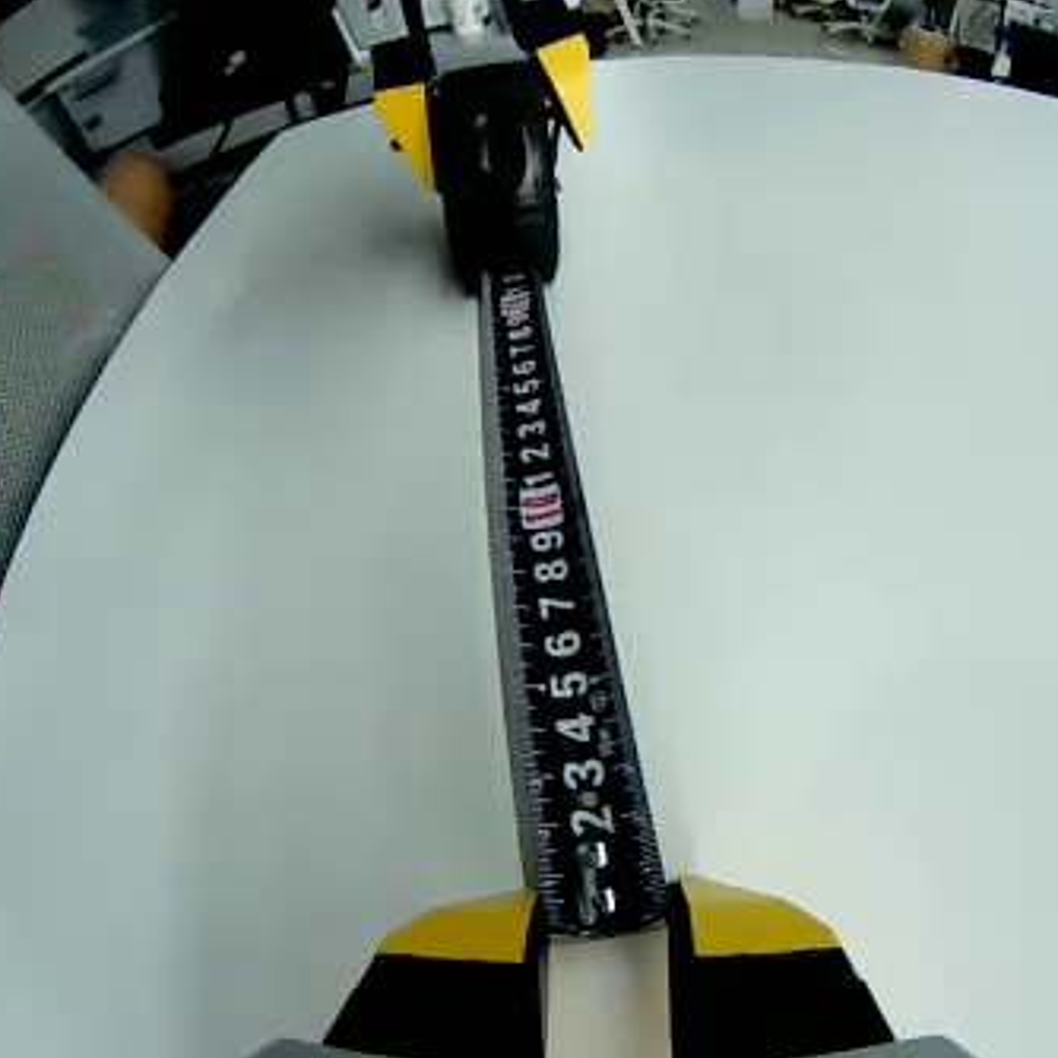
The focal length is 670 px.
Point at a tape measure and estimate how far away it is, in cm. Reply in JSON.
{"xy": [581, 796], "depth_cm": 12.1}
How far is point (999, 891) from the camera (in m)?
0.117
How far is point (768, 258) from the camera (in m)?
0.255
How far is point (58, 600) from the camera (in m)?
0.186
